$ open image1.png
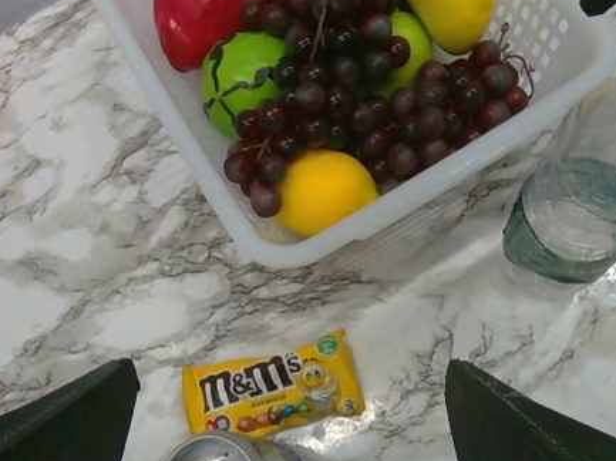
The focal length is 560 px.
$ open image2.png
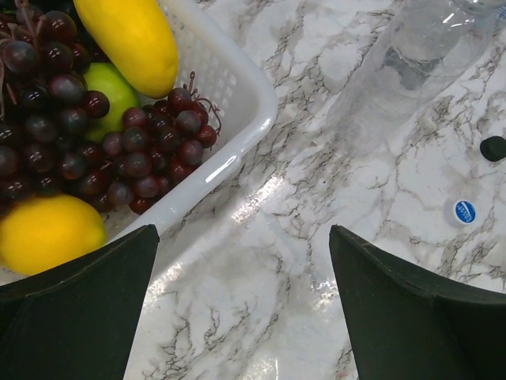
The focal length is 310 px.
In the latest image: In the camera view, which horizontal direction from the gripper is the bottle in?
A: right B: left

A

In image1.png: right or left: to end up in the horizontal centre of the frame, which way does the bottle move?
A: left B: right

A

